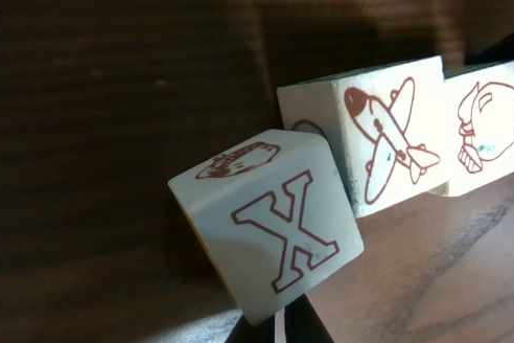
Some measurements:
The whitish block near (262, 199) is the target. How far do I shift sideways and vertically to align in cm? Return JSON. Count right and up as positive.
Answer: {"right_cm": -0.2, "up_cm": 4.1}
